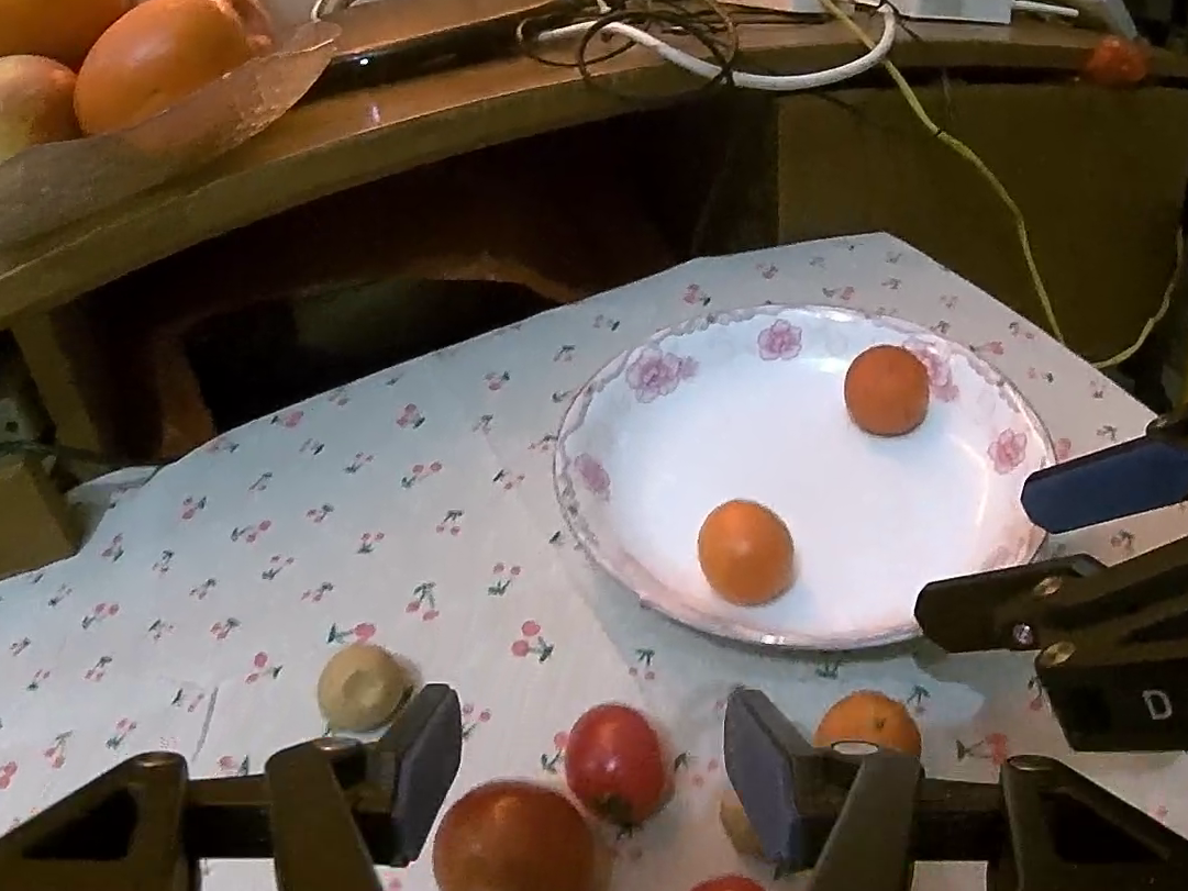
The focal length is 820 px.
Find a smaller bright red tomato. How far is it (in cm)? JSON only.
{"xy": [618, 771], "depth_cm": 21.0}
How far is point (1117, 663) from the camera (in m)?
0.103
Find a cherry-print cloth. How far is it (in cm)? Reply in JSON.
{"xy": [392, 509], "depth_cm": 33.0}
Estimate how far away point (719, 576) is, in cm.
25.4
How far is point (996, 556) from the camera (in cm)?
24.6
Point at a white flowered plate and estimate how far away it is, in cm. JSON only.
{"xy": [728, 404], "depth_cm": 33.4}
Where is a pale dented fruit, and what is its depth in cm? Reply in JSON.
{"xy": [13, 102], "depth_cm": 24.6}
